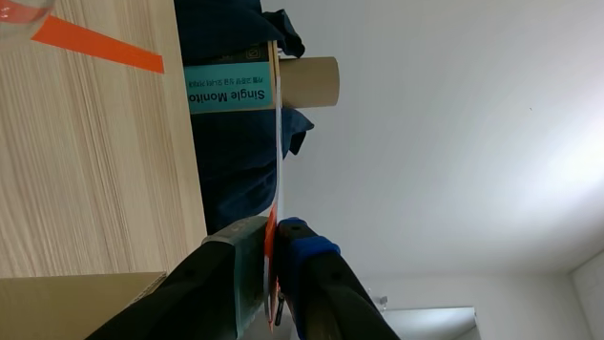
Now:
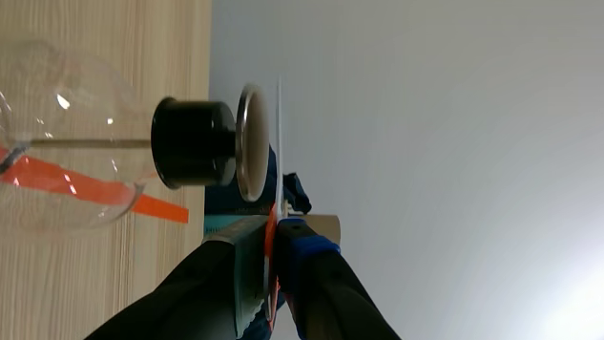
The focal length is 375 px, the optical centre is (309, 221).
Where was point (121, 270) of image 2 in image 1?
[92, 126]
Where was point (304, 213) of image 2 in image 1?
[298, 57]
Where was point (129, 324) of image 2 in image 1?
on the gripper
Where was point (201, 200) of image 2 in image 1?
[176, 45]
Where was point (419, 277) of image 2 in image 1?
[425, 127]
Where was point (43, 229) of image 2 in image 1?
out of view
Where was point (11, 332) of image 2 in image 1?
out of view
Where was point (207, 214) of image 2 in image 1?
[186, 65]
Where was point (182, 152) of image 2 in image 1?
out of view
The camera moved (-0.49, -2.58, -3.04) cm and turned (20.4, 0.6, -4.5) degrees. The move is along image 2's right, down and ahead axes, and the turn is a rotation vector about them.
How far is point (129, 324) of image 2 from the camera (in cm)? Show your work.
Same point in image 1: it moves with the camera, so can't triangulate
Estimated depth ≈ 6.8 cm
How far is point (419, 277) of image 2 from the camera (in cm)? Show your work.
Same point in image 1: (425, 127)
Lens distortion: small
With the camera's turn undone = (425, 127) rotated by (-20.4, -0.6, 4.5) degrees = (420, 272)
Parallax in y = 272 - 277 = -5 px, too small to triangulate
Estimated depth ≈ 134.9 cm
